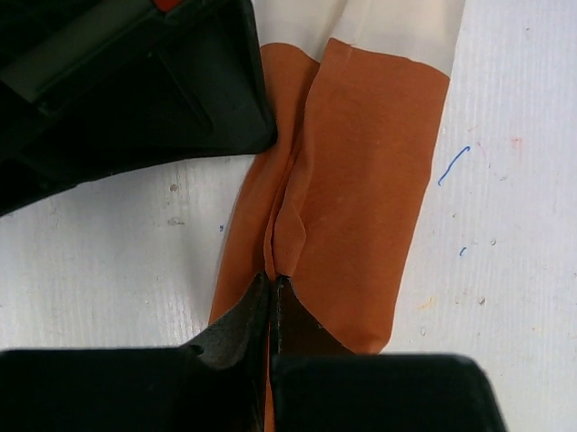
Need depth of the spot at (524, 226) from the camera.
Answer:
About 7.2 in.
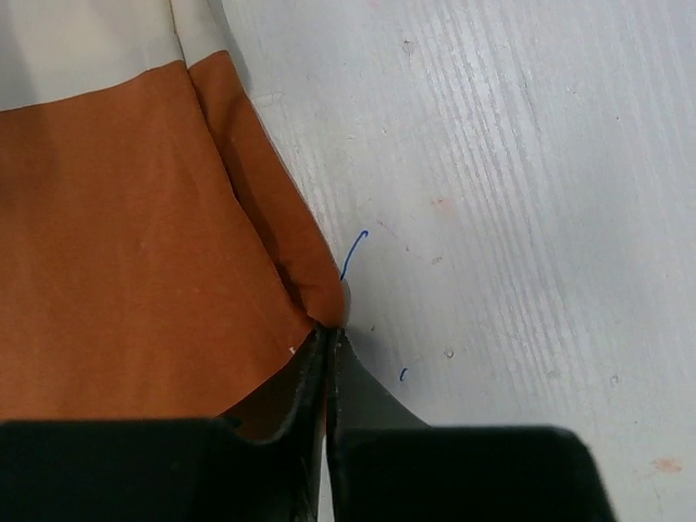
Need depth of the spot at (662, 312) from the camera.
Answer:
About 5.4 in.
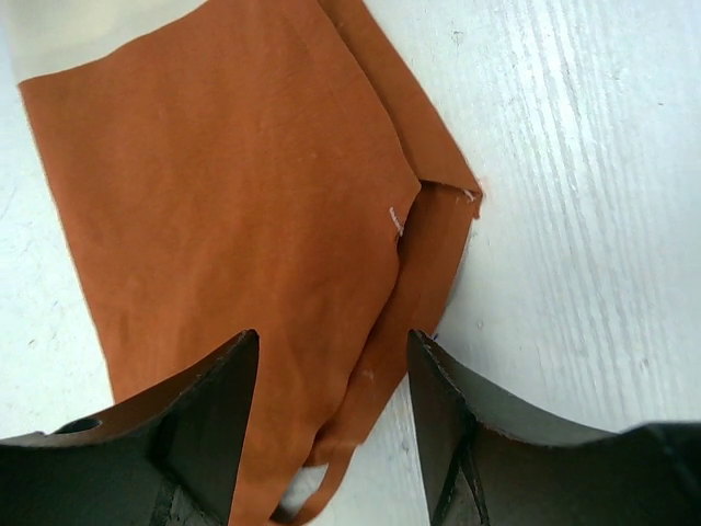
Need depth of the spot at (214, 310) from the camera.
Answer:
About 7.0 in.
